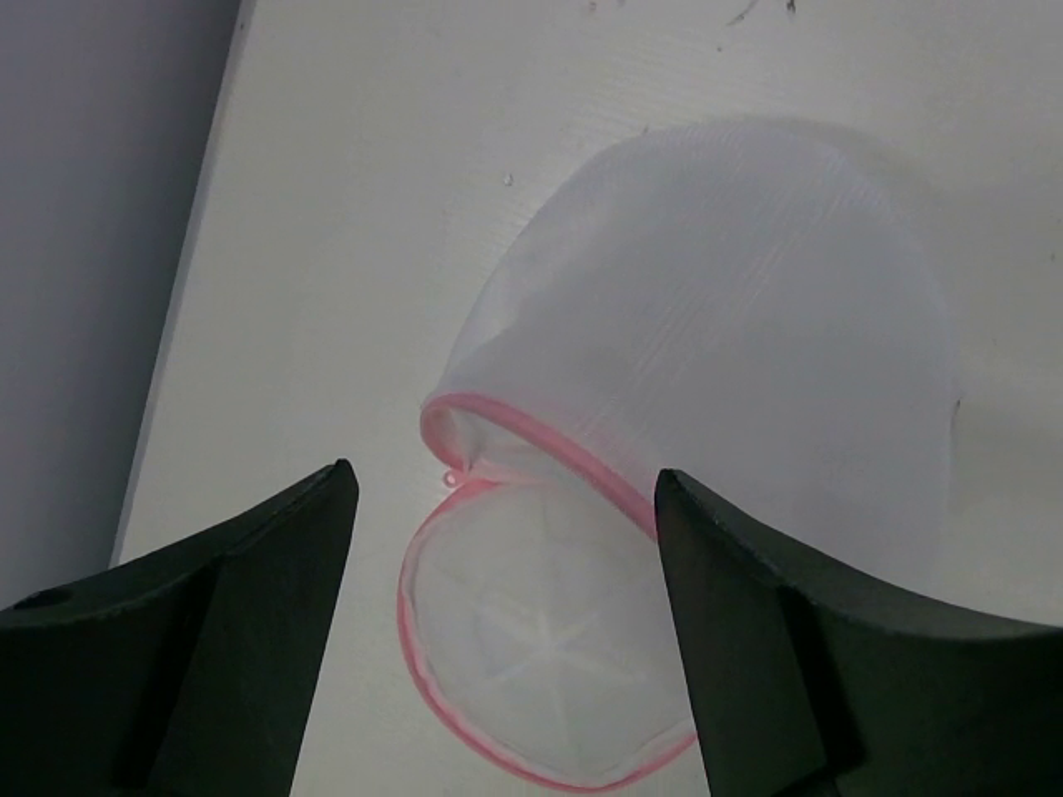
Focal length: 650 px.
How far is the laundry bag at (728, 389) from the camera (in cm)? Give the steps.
Physical span ~ 29.5 cm
Edge pixels: (400, 623), (922, 252)
Apparent span = sqrt((922 - 400)**2 + (623 - 252)**2) = 640 px
Distance = focal length * physical span / apparent span = 650 * 29.5 / 640 = 30.0 cm
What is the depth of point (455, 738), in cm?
33.4
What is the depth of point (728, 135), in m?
0.276
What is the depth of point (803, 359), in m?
0.276
